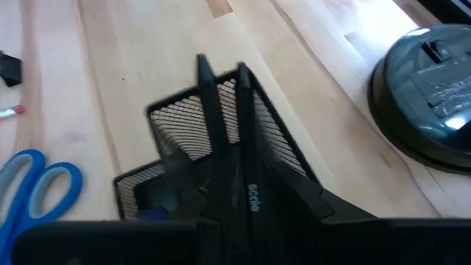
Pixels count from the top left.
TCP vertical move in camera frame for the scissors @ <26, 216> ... down
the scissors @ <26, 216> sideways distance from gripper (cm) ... 17.3 left
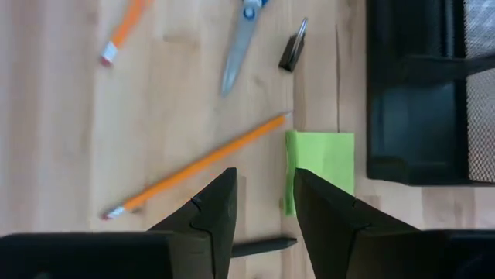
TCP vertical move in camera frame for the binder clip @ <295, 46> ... up
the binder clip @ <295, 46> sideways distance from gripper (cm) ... 3.2 right
